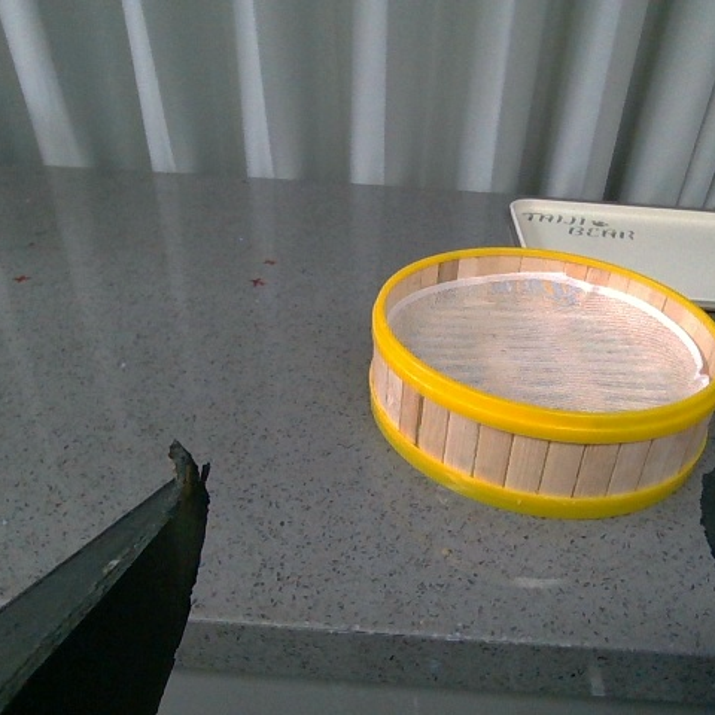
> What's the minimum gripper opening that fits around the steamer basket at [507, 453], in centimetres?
18.4 centimetres.
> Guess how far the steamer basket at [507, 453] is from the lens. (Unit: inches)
11.8 inches.
